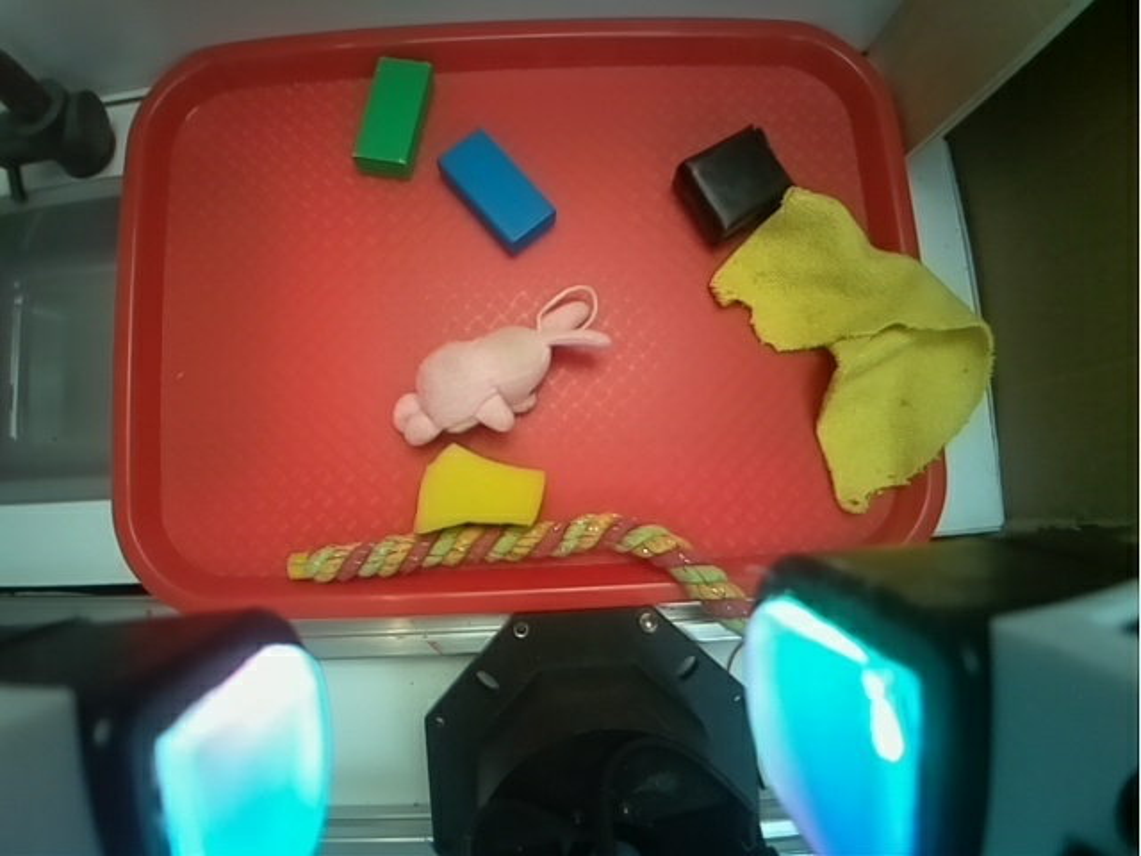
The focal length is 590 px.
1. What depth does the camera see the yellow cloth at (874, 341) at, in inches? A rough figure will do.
about 11 in
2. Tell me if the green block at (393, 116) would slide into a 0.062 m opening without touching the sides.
yes
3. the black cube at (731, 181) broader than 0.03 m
yes
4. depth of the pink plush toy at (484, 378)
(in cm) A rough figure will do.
about 26 cm
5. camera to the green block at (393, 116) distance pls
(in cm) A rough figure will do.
about 29 cm
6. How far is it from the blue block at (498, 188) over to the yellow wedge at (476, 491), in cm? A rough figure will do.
about 15 cm
